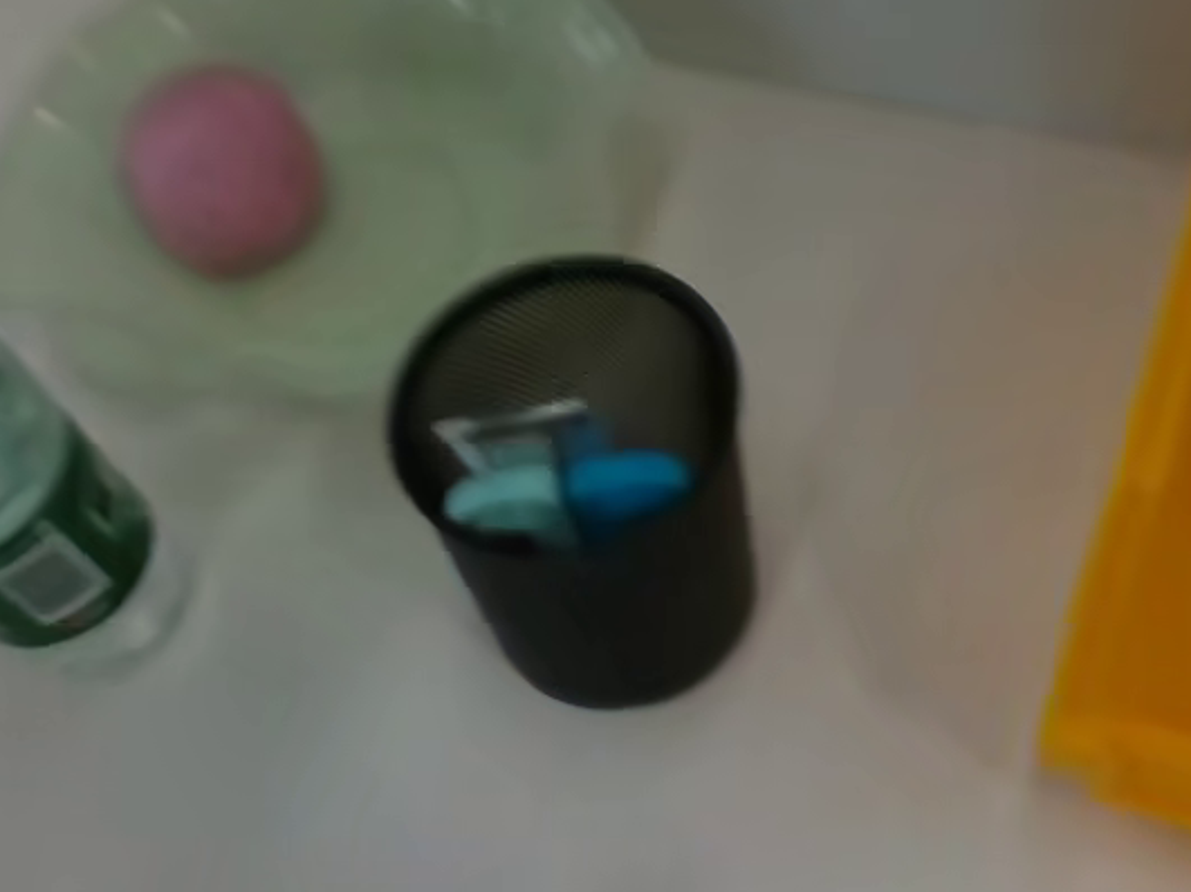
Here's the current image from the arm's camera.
the peach grip opening: 0.06 m.
